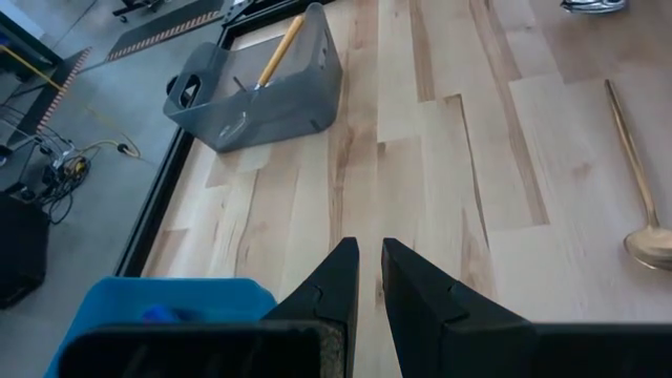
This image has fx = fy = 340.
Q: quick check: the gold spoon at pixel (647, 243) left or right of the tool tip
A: right
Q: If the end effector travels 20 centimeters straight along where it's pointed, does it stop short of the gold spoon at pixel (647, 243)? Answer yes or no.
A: no
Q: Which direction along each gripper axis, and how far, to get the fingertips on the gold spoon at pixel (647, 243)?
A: 17.4 centimeters right; 4.2 centimeters down; 8.3 centimeters forward
